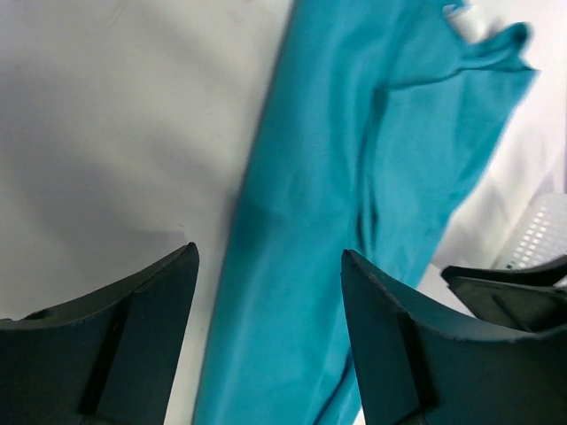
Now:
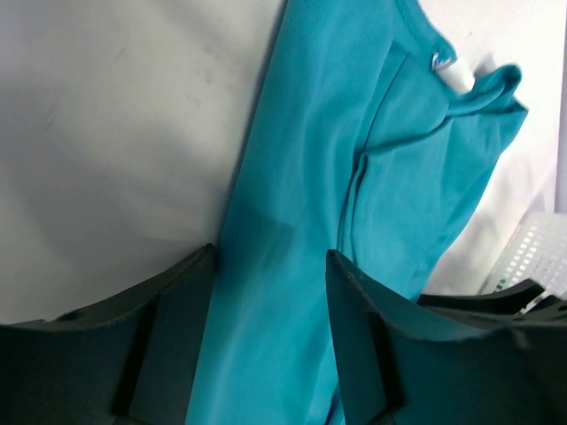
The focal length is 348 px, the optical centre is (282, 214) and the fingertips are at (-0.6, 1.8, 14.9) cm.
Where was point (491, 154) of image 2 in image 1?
[502, 109]
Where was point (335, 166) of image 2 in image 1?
[356, 101]
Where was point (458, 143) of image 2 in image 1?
[470, 96]
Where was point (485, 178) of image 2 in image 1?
[496, 135]
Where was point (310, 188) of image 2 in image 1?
[333, 118]
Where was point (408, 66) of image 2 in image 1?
[422, 11]
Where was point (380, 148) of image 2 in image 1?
[398, 86]
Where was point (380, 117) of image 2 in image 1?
[397, 58]
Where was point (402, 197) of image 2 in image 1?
[417, 144]
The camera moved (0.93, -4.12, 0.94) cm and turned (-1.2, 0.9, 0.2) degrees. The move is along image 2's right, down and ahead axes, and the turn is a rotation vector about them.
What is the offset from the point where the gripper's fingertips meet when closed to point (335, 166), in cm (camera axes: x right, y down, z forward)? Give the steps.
In image 1: (356, 101)
Lens distortion: small
Without the rotation = (356, 101) rotated by (1.2, -0.9, -0.2) degrees = (350, 93)
Shift in y = 93 − 166 = -73 px
Pixels from centre = 93 − 214 = -121 px
Depth = (focal length × move down − pixels from centre × move ahead) ÷ shift = (348 × (-4.12) − (-121) × 0.94) ÷ (-73) = (-1433.76 − (-113.74)) ÷ (-73) = -1320.02 ÷ (-73) = 18.1 cm
Right of the camera = (x − centre x) × depth ÷ focal length = (335 − 282) × 18.1 ÷ 348 = 2.8 cm
Down from the camera = (y − centre y) × depth ÷ focal length = (166 − 214) × 18.1 ÷ 348 = -2.5 cm
Offset = (right, down, depth) − fingertips = (2.8, -2.5, 18.1) − (-0.6, 1.8, 14.9) = (3.4, -4.3, 3.2) cm
Would the fingertips close on that exact spot? no
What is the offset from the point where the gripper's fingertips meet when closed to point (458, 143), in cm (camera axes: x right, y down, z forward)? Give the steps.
In image 1: (470, 96)
Lens distortion: small
Without the rotation = (470, 96) rotated by (1.2, -0.9, -0.2) degrees = (464, 88)
Shift in y = 88 − 143 = -55 px
Pixels from centre = 88 − 214 = -126 px
Depth = (focal length × move down − pixels from centre × move ahead) ÷ shift = (348 × (-4.12) − (-126) × 0.94) ÷ (-55) = (-1433.76 − (-118.44)) ÷ (-55) = -1315.32 ÷ (-55) = 23.9 cm
Right of the camera ≈ 12.3 cm
Down from the camera ≈ -4.9 cm
Offset = (right, down, depth) − fingertips = (12.3, -4.9, 23.9) − (-0.6, 1.8, 14.9) = (12.9, -6.7, 9.0) cm
Would the fingertips close on that exact spot? no
